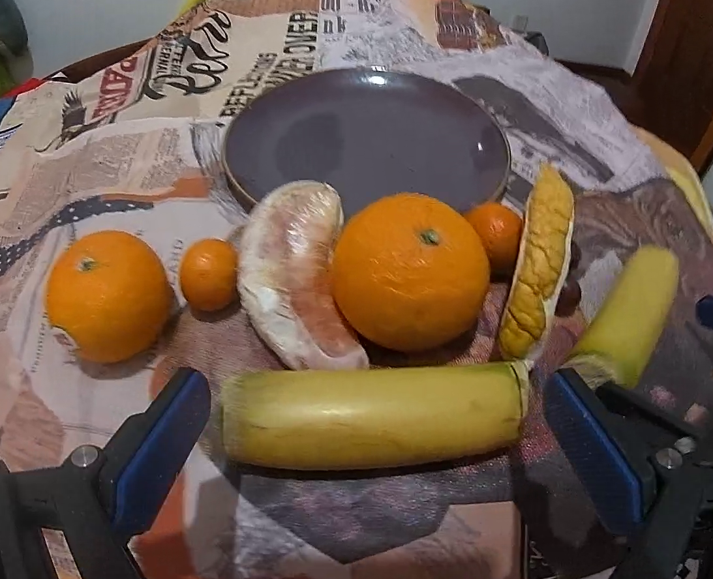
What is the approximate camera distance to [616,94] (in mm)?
1692

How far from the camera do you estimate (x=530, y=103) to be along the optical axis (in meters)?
0.323

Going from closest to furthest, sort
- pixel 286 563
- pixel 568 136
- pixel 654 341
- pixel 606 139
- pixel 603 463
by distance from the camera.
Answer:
pixel 603 463, pixel 286 563, pixel 654 341, pixel 568 136, pixel 606 139

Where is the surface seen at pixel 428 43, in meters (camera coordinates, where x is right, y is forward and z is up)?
(0.085, 0.418, 0.299)

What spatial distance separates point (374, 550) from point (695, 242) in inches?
12.98

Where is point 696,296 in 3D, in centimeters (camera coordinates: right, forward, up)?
(24.7, 21.5, -1.1)

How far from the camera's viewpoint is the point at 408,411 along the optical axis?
12.7 centimetres

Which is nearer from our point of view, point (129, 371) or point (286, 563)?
point (286, 563)

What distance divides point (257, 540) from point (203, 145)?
0.834 ft

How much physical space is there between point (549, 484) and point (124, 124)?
0.371m

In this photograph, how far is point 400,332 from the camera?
0.154 m

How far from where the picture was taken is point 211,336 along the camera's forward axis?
17.7 centimetres

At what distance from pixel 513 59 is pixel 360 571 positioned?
51.5 cm

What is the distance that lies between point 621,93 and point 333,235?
7.844ft

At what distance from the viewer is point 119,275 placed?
0.486ft

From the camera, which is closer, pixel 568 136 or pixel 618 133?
pixel 568 136

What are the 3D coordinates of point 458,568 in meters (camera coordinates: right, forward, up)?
(0.036, 0.121, -0.106)

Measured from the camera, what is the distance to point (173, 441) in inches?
3.44

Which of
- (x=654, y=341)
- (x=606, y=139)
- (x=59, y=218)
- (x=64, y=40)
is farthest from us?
(x=64, y=40)

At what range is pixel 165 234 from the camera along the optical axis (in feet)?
0.685

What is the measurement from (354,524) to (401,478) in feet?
0.083

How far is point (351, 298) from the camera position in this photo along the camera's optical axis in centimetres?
15.7

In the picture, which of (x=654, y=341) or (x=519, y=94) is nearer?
(x=654, y=341)
